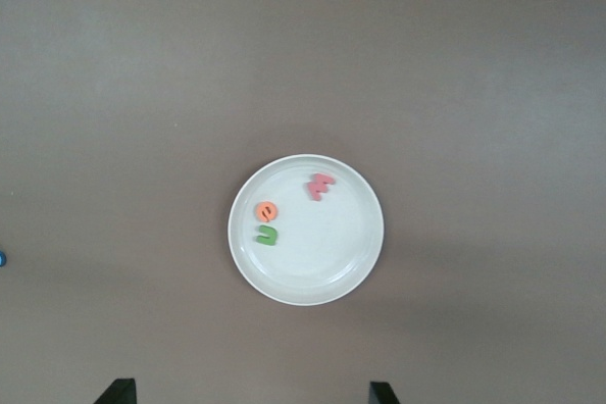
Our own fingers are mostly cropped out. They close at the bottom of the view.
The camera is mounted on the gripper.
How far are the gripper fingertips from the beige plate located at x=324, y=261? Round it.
~38 cm.
